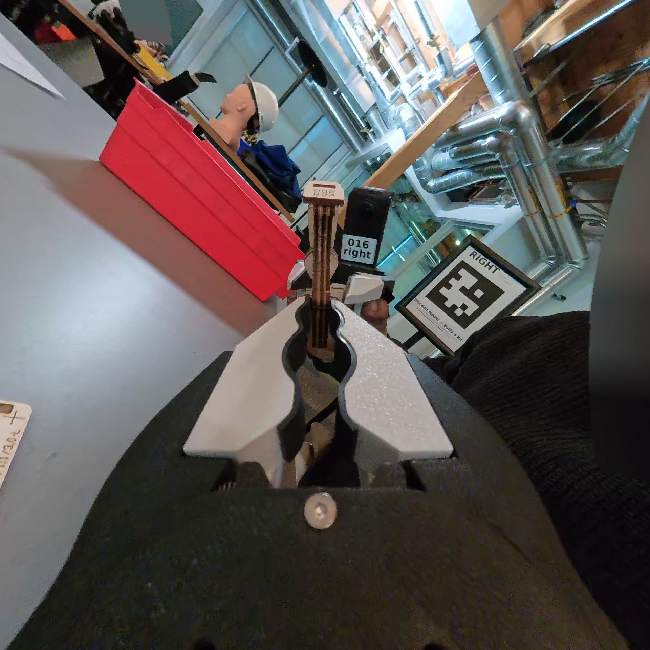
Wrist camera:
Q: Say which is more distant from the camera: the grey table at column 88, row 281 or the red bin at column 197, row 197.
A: the red bin
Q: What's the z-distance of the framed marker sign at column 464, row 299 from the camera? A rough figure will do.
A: 0.8 m
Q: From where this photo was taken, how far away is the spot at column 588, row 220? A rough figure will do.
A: 2.6 m
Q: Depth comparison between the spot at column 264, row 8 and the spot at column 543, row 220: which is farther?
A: the spot at column 264, row 8
